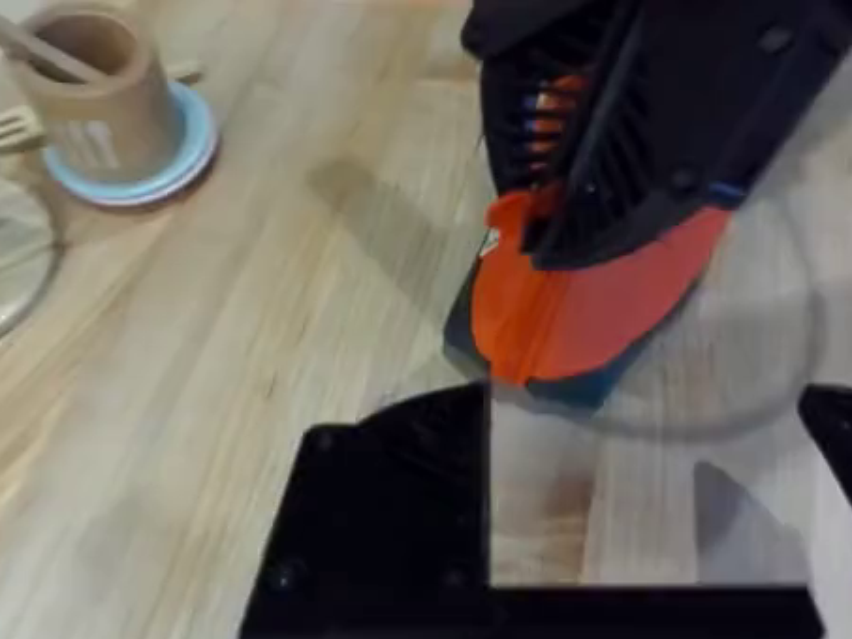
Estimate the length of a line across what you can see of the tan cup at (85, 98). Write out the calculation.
Real size ≈ 5.6 cm
Endpoints: (42, 120), (158, 62)
Size in pixels = √((158 − 42)² + (120 − 62)²) = 130 px
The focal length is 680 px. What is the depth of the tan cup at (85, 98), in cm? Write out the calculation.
Distance from the camera = focal length × real size ÷ size in pixels = 680 × 5.6 ÷ 130 = 29.3 cm
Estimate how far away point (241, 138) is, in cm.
36.7
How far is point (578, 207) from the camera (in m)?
0.196
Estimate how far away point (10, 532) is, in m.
0.270
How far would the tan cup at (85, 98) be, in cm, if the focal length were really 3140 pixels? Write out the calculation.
Distance from the camera = focal length × real size ÷ size in pixels = 3140 × 5.6 ÷ 130 = 135.3 cm
